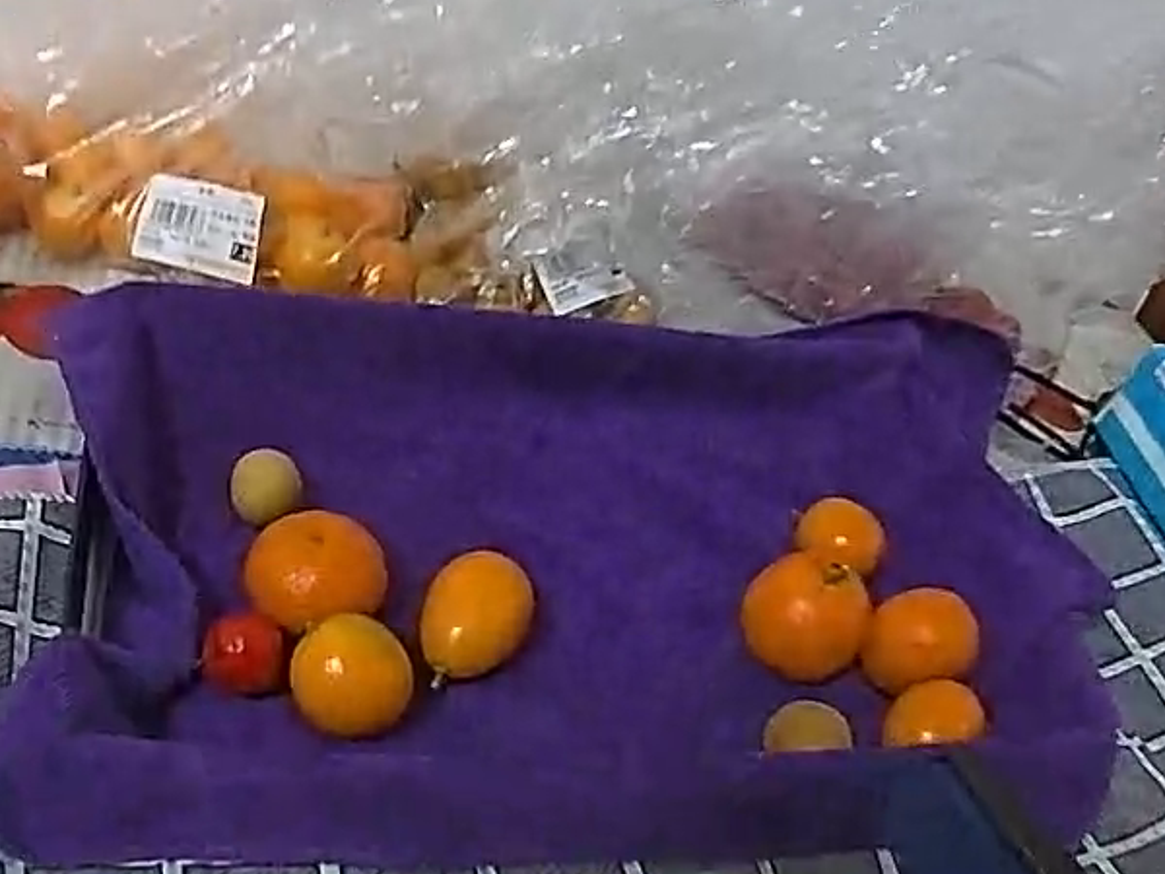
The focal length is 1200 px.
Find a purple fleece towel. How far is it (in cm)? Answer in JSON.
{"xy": [639, 463], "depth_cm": 44.9}
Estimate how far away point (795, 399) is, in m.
0.475
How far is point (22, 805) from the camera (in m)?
0.274
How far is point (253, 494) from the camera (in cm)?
37.8
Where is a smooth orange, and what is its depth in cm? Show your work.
Location: (315, 568)
Edges: (243, 584), (381, 551)
Size in pixels = √((381 - 243)² + (584 - 551)²) = 142 px
Actual size ≈ 4.1 cm
Depth = focal length × actual size / size in pixels = 1200 × 4.1 / 142 = 34.6 cm
